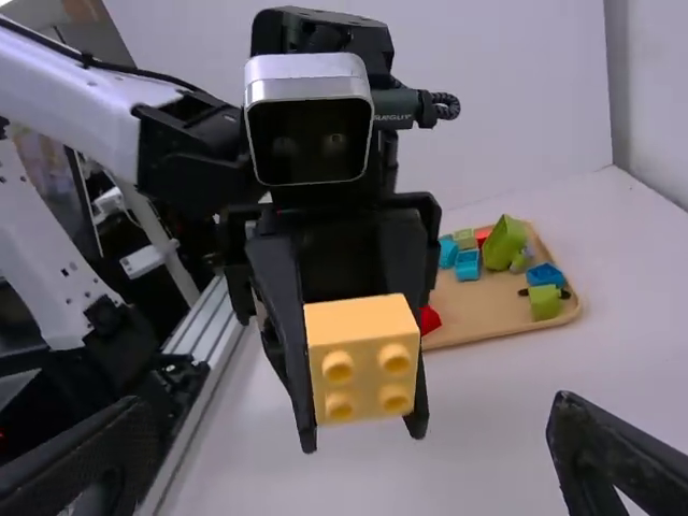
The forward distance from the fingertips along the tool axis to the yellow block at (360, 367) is 2.4 centimetres.
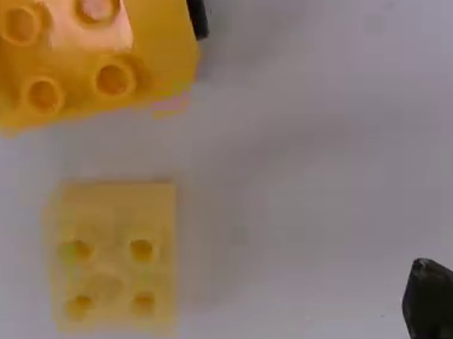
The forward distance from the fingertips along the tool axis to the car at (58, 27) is 2.8 centimetres.
